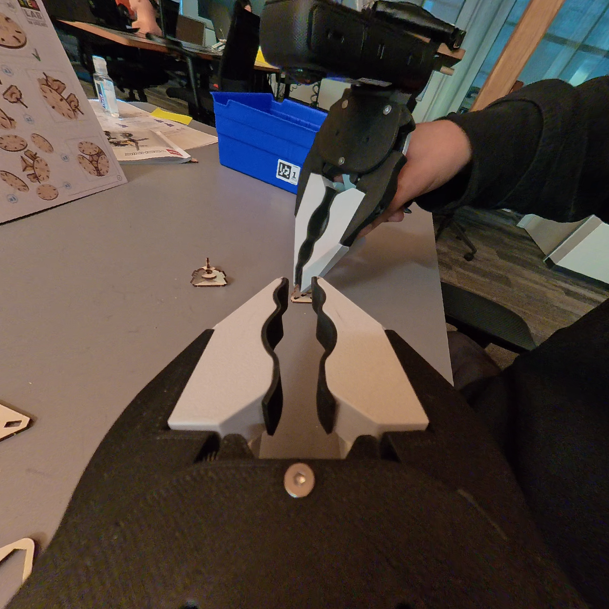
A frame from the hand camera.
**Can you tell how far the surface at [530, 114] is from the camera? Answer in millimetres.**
214

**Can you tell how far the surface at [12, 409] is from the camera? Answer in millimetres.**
143

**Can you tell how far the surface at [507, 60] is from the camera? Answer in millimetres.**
1905

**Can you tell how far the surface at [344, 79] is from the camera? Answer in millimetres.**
152

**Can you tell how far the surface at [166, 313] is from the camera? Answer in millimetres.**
214

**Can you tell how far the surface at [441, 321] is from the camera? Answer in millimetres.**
294

